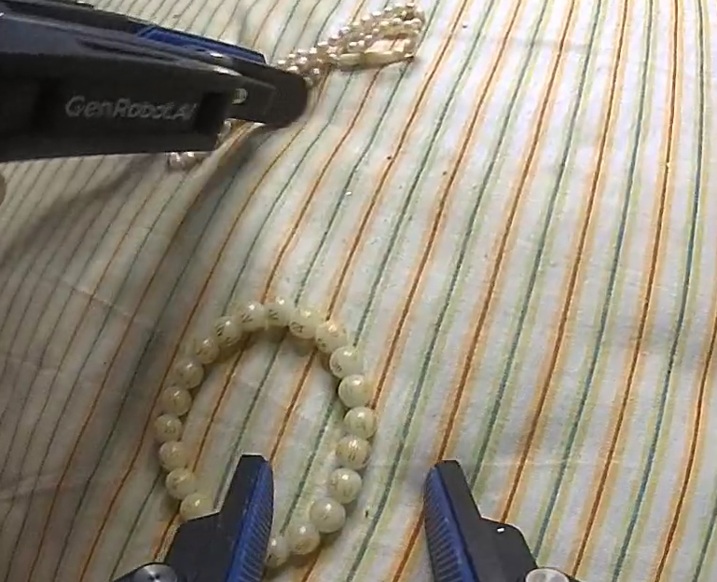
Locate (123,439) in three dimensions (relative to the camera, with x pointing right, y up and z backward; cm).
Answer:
(-6.3, -4.0, -14.2)

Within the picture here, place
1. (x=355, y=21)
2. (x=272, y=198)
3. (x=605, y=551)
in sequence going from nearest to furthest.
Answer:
(x=605, y=551)
(x=272, y=198)
(x=355, y=21)

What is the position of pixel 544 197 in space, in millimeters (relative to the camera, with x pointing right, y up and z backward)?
(48, 24, -142)

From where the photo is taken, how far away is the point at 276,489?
0.13 m

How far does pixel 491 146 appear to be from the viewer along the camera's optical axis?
15.2cm

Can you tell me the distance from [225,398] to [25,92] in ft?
0.29

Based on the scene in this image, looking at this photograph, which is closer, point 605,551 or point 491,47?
point 605,551

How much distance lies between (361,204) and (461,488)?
81mm

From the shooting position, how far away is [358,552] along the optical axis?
117 millimetres

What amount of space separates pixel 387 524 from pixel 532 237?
7.7 cm

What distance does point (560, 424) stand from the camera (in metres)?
0.12

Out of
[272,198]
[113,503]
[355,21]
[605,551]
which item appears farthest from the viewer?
[355,21]

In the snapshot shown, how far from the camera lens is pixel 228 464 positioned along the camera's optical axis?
13.2 cm

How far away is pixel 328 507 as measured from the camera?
0.12 meters

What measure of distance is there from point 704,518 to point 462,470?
2.23 inches

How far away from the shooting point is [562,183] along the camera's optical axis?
142mm

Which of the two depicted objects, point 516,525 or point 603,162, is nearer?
point 516,525

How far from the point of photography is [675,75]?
0.15 metres

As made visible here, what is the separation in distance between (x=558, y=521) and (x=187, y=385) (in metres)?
0.10

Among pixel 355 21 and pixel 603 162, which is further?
pixel 355 21

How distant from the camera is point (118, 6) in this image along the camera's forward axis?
24.1 centimetres

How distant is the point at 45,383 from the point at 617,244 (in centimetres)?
16.7

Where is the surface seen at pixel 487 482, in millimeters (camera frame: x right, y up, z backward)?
(28, -41, -117)
